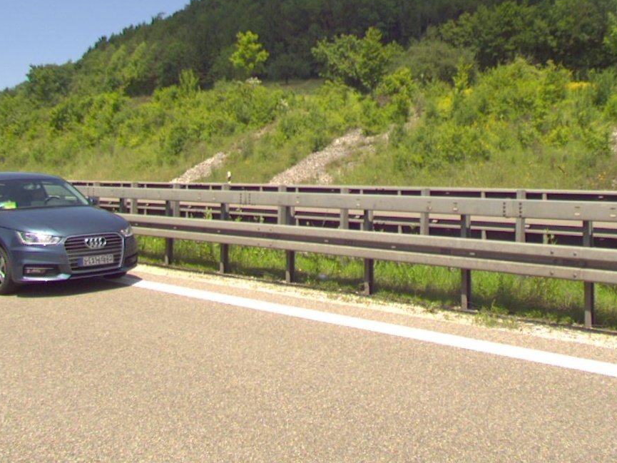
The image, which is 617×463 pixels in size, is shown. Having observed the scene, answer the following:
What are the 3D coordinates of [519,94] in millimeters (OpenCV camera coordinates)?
(11670, -7369, 38684)

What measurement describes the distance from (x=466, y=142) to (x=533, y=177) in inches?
177

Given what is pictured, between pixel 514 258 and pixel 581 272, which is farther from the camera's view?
pixel 514 258

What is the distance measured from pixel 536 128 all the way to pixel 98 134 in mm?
40242

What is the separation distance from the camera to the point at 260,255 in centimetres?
1089

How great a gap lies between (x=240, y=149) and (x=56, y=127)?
30440 millimetres

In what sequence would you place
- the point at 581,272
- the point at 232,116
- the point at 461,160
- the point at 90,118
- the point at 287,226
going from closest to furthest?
the point at 581,272 → the point at 287,226 → the point at 461,160 → the point at 232,116 → the point at 90,118

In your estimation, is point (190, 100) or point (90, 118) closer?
point (190, 100)

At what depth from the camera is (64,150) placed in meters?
59.4

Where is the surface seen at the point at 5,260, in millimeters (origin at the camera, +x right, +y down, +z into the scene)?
(-3523, 306, 8391)

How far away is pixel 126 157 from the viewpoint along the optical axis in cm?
5593

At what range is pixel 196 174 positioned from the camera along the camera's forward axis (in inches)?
1874

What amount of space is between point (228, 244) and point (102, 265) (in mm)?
1675

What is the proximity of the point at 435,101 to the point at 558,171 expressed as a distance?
49.5ft

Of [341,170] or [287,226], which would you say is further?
[341,170]

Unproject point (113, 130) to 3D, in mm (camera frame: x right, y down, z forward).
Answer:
(-17271, -8768, 62716)

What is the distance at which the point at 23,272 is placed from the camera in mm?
8507

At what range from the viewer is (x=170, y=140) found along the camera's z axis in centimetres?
5257

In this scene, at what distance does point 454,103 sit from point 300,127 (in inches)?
450

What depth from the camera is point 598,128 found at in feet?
105

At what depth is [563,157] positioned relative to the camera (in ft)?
103

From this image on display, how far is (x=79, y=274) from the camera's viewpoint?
883 centimetres

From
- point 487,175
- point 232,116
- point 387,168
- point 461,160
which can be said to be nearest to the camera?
point 487,175
